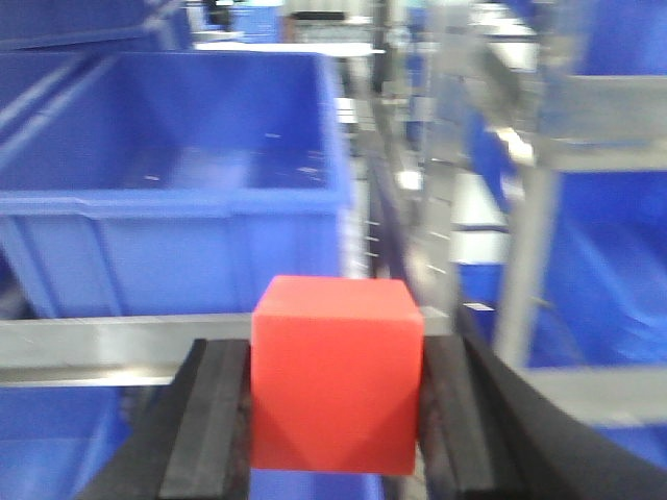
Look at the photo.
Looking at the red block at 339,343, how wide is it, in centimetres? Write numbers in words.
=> Three centimetres
